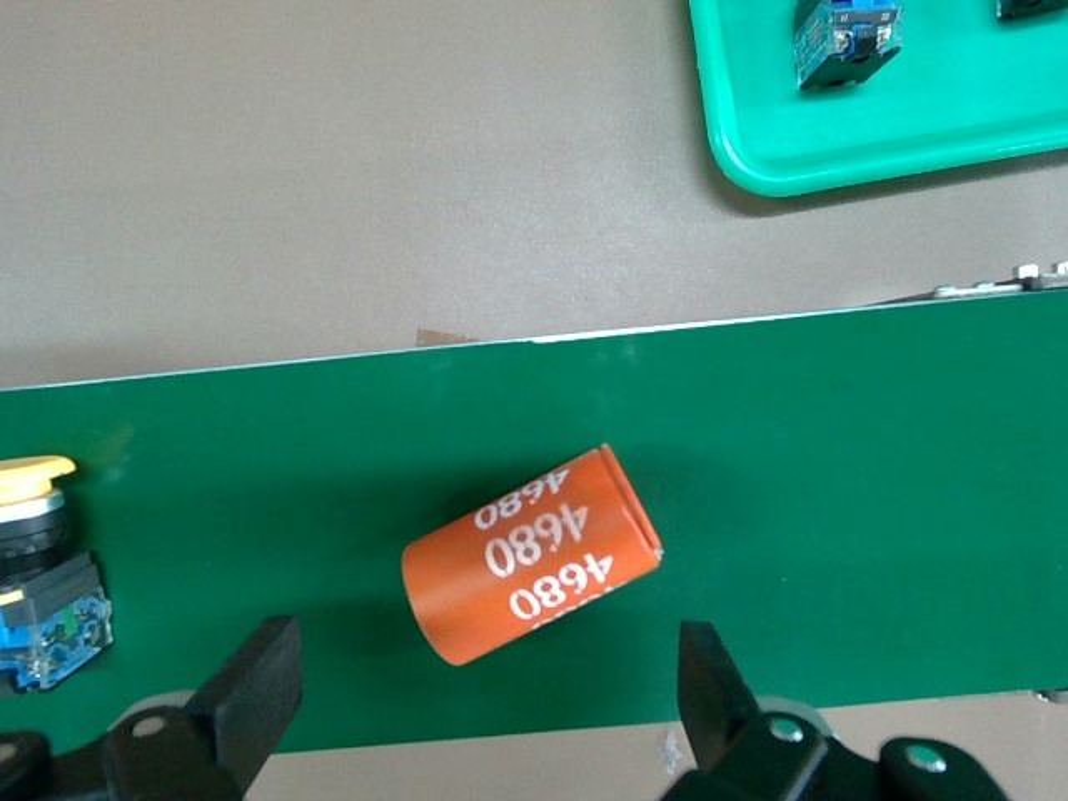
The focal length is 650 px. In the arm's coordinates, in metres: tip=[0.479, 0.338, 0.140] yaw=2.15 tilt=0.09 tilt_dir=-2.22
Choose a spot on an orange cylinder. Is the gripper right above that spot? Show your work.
Orange cylinder: at (561, 541)
Spot straight below the gripper: (502, 606)
Gap right in the picture ≈ 0.018 m
Gap up in the picture ≈ 0.020 m
Picture right, in the arm's axes = (cos(yaw), sin(yaw)) = (cos(2.15), sin(2.15)) = (-0.547, 0.837)
Picture up, in the arm's axes = (-sin(yaw), cos(yaw)) = (-0.837, -0.547)
Move = gap right * picture right + gap up * picture up = 0.018 * (-0.547, 0.837) + 0.020 * (-0.837, -0.547) = (-0.027, 0.004) m
Target = tip + move = (0.479, 0.338) + (-0.027, 0.004) = (0.452, 0.342) m
Length of the move = sqrt((-0.027)^2 + 0.004^2) = 0.027 m
Lined up (within 0.02 m)? 0.027 >= 0.02, so no
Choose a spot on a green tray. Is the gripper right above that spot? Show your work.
Green tray: at (973, 92)
Spot straight below the gripper: (502, 606)
Gap right in the picture ≈ 0.211 m
Gap up in the picture ≈ 0.195 m
Picture right, in the arm's axes = (cos(yaw), sin(yaw)) = (cos(2.15), sin(2.15)) = (-0.547, 0.837)
Picture up, in the arm's axes = (-sin(yaw), cos(yaw)) = (-0.837, -0.547)
Move = gap right * picture right + gap up * picture up = 0.211 * (-0.547, 0.837) + 0.195 * (-0.837, -0.547) = (-0.279, 0.070) m
Target = tip + move = (0.479, 0.338) + (-0.279, 0.070) = (0.200, 0.408) m
Length of the move = sqrt((-0.279)^2 + 0.070^2) = 0.288 m
Lined up (within 0.02 m)? 0.288 >= 0.02, so no
